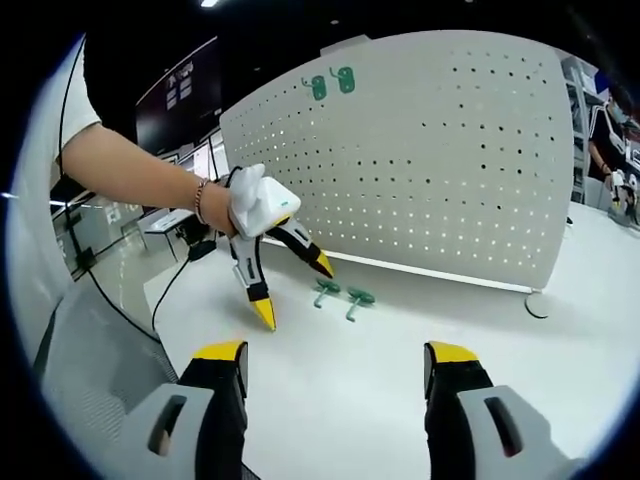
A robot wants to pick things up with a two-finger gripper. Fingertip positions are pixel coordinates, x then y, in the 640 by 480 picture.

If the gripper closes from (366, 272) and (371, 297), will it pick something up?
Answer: No

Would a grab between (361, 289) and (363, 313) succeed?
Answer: Yes

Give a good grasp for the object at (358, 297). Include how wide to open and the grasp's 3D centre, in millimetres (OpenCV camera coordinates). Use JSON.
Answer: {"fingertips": [[361, 287], [361, 316]], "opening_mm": 63, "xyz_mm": [43, 78, 292]}

